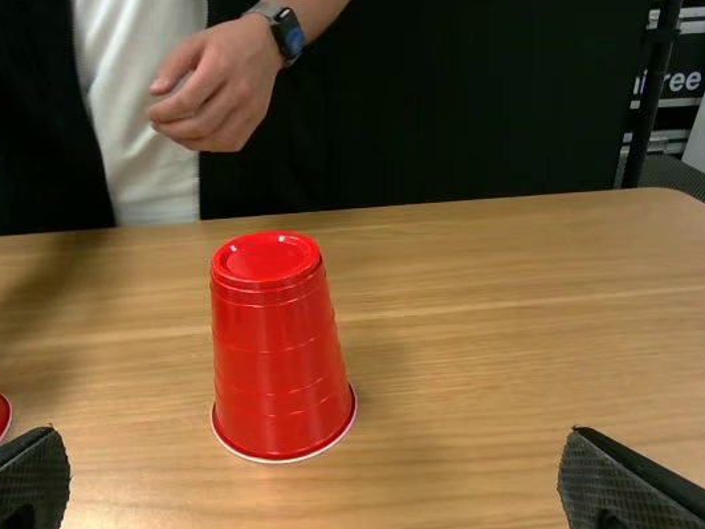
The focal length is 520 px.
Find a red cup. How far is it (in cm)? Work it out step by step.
Pixel: (285, 405)
Opposite edges: (282, 232), (284, 461)
Size in the image = sqrt((284 - 282)^2 + (461 - 232)^2) = 229 px
Actual size: about 13.6 cm
Distance from the camera = focal length * actual size / size in the image = 520 * 13.6 / 229 = 30.9 cm
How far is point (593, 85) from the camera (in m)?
0.925
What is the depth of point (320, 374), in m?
0.293
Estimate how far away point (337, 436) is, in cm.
31.7
